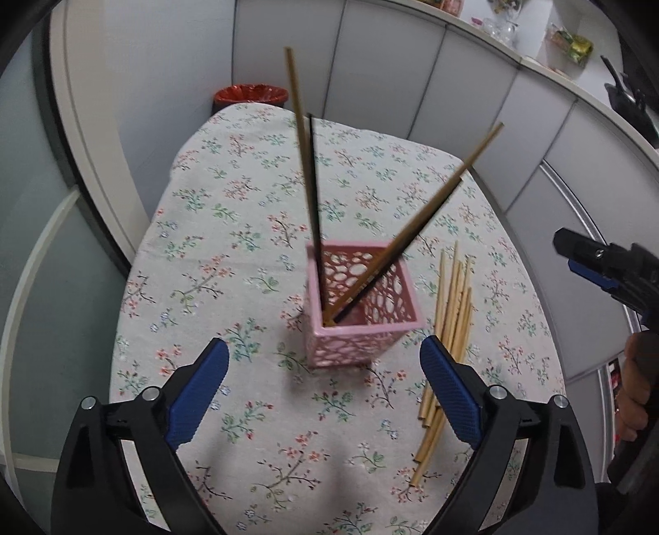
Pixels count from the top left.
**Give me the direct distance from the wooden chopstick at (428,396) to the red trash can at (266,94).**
39.5 in.

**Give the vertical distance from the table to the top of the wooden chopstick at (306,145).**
6.9 in.

